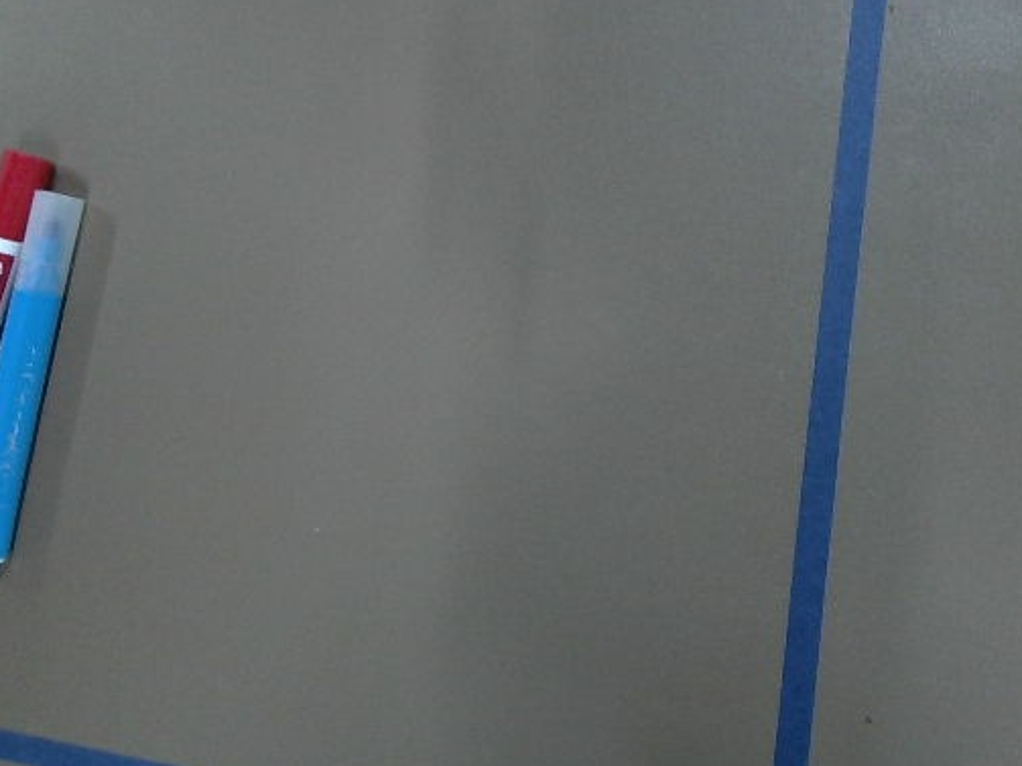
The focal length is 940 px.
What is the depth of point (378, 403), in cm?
31.2
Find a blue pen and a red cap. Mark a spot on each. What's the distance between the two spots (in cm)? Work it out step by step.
Blue pen: pixel (43, 269), depth ≈ 32.5 cm
Red cap: pixel (25, 173), depth ≈ 33.0 cm
Difference across the image ≈ 3.5 cm
Depth difference = 33.0 - 32.5 = 0.5 cm
Distance = sqrt(difference across the image^2 + depth difference^2) = sqrt(3.5^2 + 0.5^2) = 3.5 cm
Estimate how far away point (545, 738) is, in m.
0.292
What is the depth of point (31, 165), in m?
0.330
